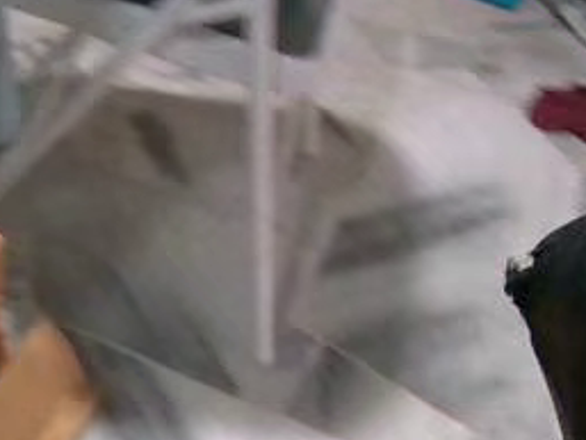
* **estimated depth of the point at (71, 5) (millimeters):** 792
* **the point at (35, 386) depth estimate (millimeters):** 883
* **more distant: the point at (514, 288) or the point at (37, 381):** point at (37, 381)
* **true distance the point at (35, 386) to the point at (279, 224) (millimeters):** 438
* **the point at (564, 190) distance to camera (millimeters):** 1440
* **the point at (279, 224) range from camera (millimeters):** 1218
* **est. distance the point at (71, 5) to the point at (37, 381) (millimeters):** 367
